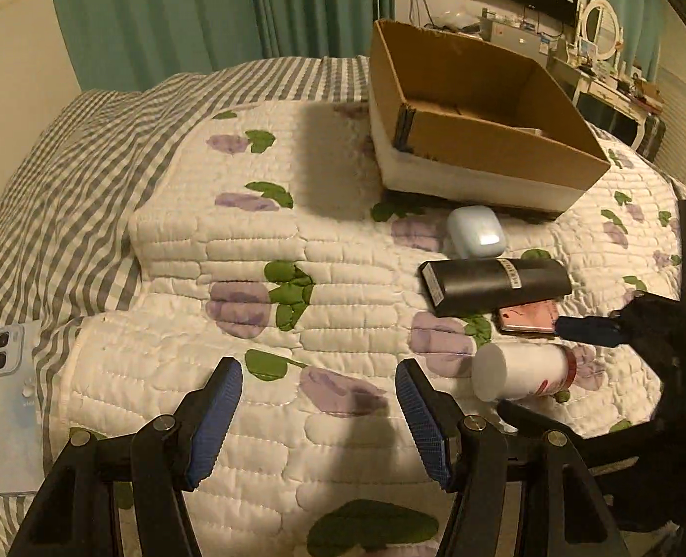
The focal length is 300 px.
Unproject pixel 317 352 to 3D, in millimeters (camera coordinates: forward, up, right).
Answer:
(174, -43, -15)

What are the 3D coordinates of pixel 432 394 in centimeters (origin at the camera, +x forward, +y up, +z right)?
(9.2, -3.8, 3.0)

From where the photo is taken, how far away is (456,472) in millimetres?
64

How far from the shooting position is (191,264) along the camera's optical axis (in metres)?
0.182

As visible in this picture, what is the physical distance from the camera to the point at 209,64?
3.612ft

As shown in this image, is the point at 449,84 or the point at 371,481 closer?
the point at 371,481

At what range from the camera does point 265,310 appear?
18.1 centimetres

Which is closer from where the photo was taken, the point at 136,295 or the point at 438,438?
the point at 438,438

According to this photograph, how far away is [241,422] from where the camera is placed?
0.355ft

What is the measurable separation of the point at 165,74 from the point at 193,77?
707 millimetres

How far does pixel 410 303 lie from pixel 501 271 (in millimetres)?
77

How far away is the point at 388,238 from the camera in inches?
9.40

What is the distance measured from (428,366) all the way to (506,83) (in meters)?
0.368

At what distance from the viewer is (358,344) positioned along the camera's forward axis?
0.573ft

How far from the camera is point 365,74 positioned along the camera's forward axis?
1.294ft

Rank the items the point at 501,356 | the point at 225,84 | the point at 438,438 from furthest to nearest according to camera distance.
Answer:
the point at 225,84 > the point at 501,356 > the point at 438,438

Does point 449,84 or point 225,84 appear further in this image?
point 225,84

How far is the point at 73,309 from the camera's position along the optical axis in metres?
0.161

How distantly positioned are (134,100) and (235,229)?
478mm

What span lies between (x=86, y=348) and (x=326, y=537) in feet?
0.452

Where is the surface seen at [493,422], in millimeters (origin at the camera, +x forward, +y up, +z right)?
(153, -85, 93)

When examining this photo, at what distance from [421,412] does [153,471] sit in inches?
3.13

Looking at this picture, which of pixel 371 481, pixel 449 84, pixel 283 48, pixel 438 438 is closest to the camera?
pixel 438 438
